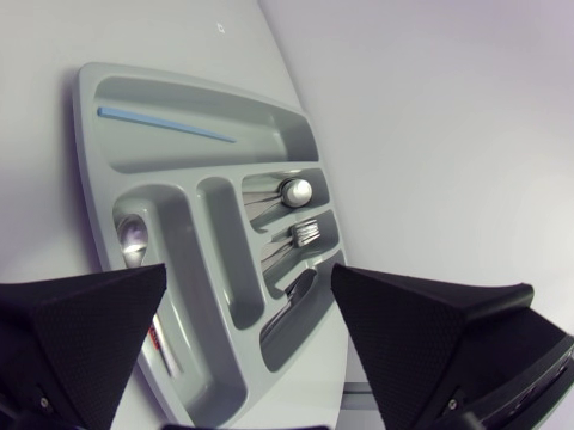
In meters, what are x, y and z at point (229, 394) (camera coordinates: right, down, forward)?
(-0.043, 0.153, 0.189)

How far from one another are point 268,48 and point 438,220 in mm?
549

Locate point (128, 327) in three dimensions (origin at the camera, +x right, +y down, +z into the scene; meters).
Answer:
(-0.045, 0.034, 0.065)

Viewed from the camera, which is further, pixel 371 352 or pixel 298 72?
pixel 298 72

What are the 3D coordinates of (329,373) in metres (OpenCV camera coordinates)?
(0.089, 0.301, 0.452)

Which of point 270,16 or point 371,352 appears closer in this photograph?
point 371,352

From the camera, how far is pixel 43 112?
0.372ft

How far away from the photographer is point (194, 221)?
0.18 m

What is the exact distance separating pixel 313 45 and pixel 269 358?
2.079ft

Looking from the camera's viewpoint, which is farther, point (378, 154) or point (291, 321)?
point (378, 154)

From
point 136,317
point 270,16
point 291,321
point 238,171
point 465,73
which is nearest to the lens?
point 136,317

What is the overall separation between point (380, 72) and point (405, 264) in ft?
1.52

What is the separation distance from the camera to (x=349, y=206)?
650 mm

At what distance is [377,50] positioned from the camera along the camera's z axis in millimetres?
512

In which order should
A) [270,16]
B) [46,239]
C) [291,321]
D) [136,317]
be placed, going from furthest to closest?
1. [270,16]
2. [291,321]
3. [46,239]
4. [136,317]

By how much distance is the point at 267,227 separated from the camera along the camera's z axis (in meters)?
0.30

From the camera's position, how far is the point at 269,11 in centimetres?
55.7

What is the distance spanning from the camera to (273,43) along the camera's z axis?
1.780 feet

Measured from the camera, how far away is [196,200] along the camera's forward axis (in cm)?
18.3

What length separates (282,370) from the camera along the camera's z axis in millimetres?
231

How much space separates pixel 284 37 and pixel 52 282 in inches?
27.50

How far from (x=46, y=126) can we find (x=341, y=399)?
0.70 meters

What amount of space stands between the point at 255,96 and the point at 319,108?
36.3 cm
